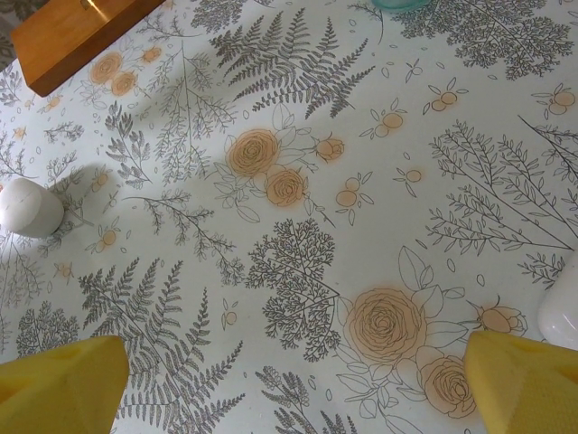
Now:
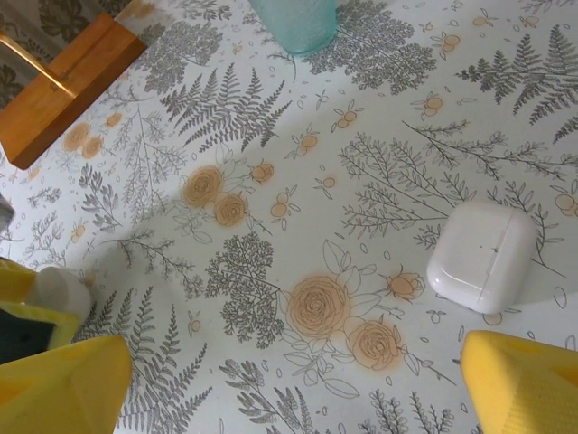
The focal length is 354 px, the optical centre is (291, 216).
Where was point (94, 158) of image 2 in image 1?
[125, 97]
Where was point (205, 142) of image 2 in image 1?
[261, 99]
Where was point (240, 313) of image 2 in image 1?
[287, 314]
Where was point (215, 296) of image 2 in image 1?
[258, 287]
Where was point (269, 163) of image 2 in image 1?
[339, 138]
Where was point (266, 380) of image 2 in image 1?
[312, 400]
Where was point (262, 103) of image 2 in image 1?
[336, 63]
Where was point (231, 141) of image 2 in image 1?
[294, 104]
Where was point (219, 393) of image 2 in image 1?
[252, 403]
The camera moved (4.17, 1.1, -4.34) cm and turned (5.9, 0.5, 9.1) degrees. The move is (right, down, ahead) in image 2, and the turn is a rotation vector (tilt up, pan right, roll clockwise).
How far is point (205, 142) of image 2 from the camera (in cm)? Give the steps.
Match in image 1: (261, 99)
Lens distortion: small
Corrected for the turn = (261, 99) rotated by (-5.9, -0.5, -9.1) degrees = (244, 144)
Parallax in x = 244 - 205 = 39 px
Pixels from centre = 244 - 291 = -47 px
Depth = (focal length · move right - pixels from centre · move ahead) / parallax = (354 · 4.17 - (-47) · (-4.34)) / 39 = (1476.18 - 203.98) / 39 = 1272.2 / 39 = 32.6 cm
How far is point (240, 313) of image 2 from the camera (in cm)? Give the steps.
Match in image 1: (287, 314)
Lens distortion: small
Corrected for the turn = (287, 314) rotated by (-5.9, -0.5, -9.1) degrees = (303, 354)
Parallax in x = 303 - 240 = 63 px
Pixels from centre = 303 - 291 = 12 px
Depth = (focal length · move right - pixels from centre · move ahead) / parallax = (354 · 4.17 - 12 · (-4.34)) / 63 = (1476.18 - (-52.08)) / 63 = 1528.26 / 63 = 24.3 cm
